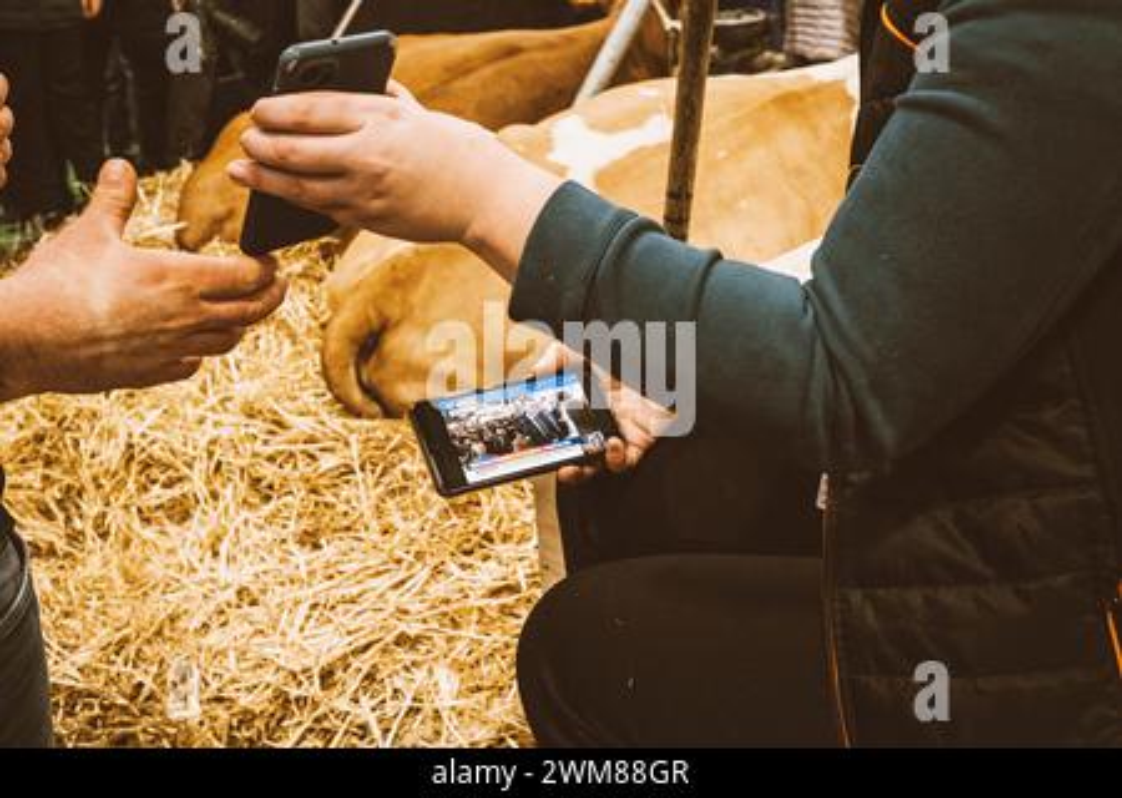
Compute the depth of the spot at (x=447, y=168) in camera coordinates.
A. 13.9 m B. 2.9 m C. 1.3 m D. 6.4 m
C. 1.3 m
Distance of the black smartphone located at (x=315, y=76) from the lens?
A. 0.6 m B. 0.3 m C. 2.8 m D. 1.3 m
D. 1.3 m
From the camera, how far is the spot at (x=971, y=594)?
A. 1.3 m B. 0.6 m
A. 1.3 m
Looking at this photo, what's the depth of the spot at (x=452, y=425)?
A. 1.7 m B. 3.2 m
A. 1.7 m
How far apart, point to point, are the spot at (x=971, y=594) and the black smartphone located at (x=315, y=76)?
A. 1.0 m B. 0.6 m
B. 0.6 m
